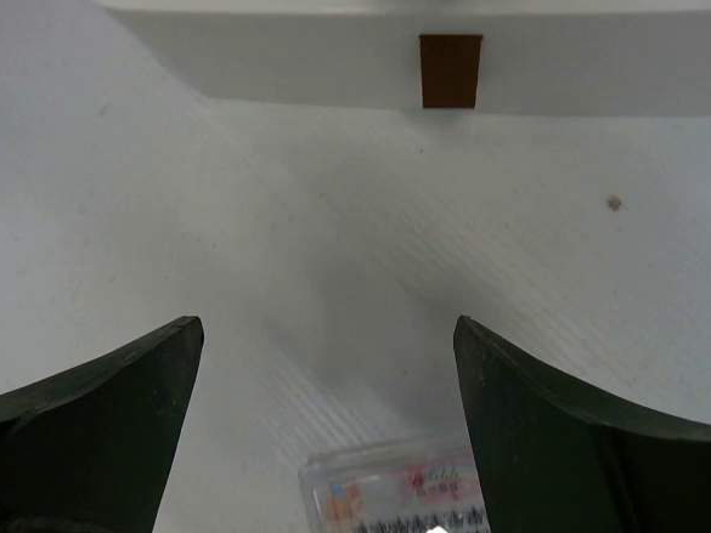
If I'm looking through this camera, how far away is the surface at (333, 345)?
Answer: 8.5 inches
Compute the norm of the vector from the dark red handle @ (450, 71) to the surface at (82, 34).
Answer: 8.2 inches
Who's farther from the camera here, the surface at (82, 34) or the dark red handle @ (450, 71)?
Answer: the surface at (82, 34)
